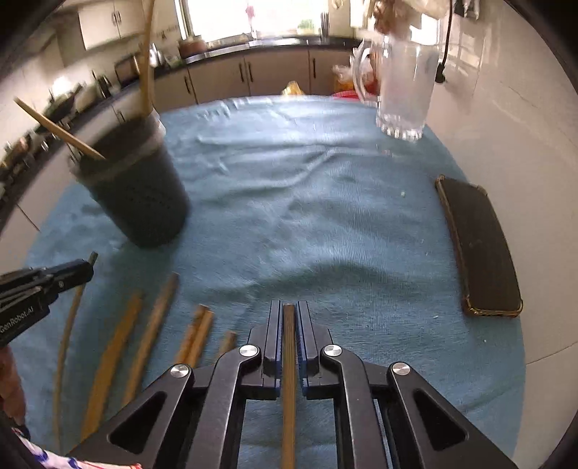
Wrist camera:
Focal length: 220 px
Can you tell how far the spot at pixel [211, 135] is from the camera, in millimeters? 289
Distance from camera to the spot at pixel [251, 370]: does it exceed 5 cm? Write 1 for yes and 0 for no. 1
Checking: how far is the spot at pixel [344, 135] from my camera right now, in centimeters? 26.2
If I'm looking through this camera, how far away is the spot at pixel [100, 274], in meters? 0.164
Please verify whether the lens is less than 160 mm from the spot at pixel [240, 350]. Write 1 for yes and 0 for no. 1
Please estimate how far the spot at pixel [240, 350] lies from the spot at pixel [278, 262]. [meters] 0.091
